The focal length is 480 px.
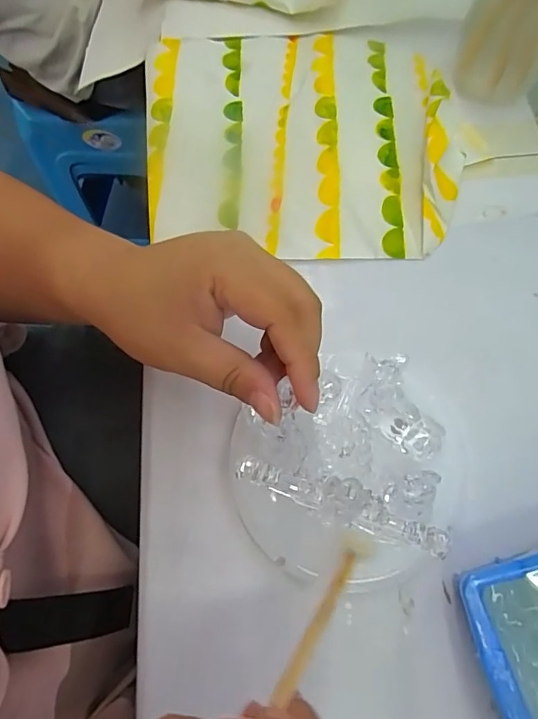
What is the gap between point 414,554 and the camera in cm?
26.2

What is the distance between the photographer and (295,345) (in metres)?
0.196

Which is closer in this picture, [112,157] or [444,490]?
[444,490]

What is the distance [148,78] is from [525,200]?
30.9 centimetres

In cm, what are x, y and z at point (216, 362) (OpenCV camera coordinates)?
(-2.2, 0.0, 21.0)

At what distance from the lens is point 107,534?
0.368 meters

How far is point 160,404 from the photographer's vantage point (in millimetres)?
297

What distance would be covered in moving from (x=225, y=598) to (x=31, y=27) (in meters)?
0.662

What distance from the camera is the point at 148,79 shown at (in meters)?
0.376

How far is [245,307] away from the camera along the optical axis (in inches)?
7.69

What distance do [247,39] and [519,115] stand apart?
232 millimetres

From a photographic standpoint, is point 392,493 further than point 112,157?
No

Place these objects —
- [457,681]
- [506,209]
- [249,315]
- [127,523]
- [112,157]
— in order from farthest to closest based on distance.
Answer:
[112,157]
[127,523]
[506,209]
[457,681]
[249,315]

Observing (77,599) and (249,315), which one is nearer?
(249,315)

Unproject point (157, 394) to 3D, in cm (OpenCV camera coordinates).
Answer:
(-6.7, 1.9, 29.8)

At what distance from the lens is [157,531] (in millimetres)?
281

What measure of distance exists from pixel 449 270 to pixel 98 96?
60.5 centimetres

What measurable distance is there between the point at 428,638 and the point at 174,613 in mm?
131

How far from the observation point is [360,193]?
33.0 cm

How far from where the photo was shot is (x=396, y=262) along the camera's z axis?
1.038 ft

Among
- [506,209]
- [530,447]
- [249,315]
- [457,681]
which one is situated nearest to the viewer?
[249,315]

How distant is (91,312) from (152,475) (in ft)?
0.338

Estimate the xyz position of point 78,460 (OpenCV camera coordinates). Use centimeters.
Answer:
(-13.7, 7.0, 36.5)
